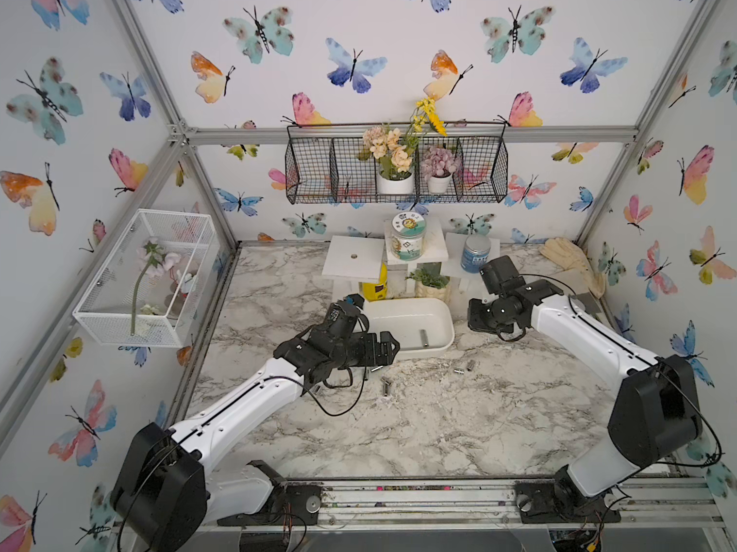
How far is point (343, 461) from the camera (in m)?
0.81
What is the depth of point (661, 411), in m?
0.45
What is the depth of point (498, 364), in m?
0.96
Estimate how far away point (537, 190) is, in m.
1.12
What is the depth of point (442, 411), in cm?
88.4
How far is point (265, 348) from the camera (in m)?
0.99
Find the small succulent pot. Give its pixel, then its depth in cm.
(427, 285), 99.5 cm
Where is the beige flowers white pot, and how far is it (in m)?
(395, 170), 0.844 m
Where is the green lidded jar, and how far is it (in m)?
(408, 228), 0.829 m
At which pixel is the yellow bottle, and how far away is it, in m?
(378, 291), 1.024 m
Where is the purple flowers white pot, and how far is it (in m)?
(438, 165), 0.912 m
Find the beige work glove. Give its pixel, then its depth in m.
(564, 251), 1.205 m
